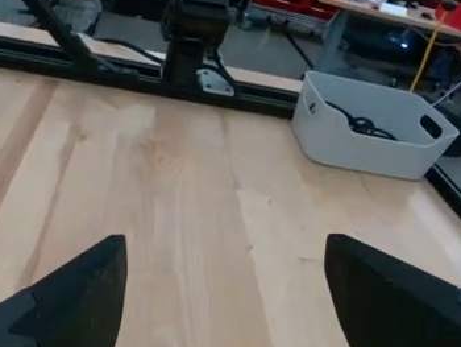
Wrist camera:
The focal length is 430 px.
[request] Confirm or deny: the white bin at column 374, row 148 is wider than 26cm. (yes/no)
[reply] No.
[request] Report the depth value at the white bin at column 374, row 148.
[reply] 54.3cm.
